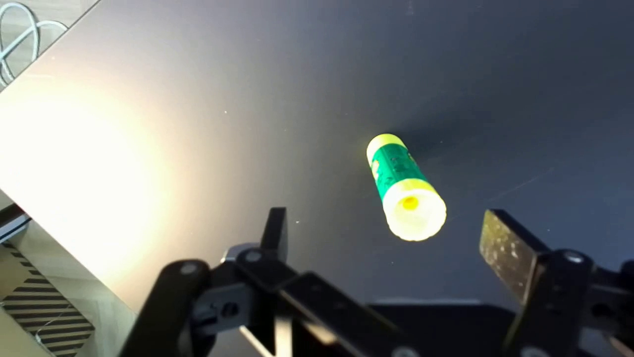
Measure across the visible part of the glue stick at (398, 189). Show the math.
Actual size ≈ 2.9 cm
Endpoints: (382, 201), (422, 173)
Size in pixels = √((422 − 382)² + (201 − 173)²) = 49 px
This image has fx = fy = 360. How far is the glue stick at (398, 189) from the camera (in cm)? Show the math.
Depth = focal length × actual size ÷ size in pixels = 360 × 2.9 ÷ 49 = 21.3 cm
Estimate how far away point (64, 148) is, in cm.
30.6
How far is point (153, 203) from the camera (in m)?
0.324
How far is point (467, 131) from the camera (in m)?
0.293
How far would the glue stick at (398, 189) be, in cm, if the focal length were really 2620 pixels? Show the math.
Depth = focal length × actual size ÷ size in pixels = 2620 × 2.9 ÷ 49 = 155.1 cm
